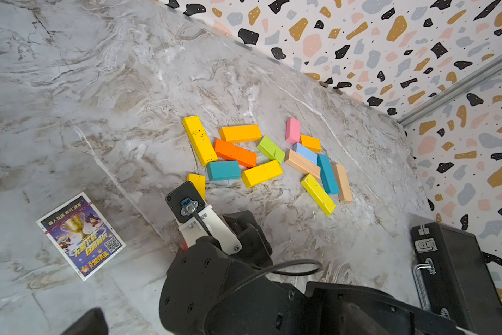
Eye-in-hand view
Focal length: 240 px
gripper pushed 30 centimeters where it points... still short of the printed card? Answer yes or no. no
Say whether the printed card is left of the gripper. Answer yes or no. yes
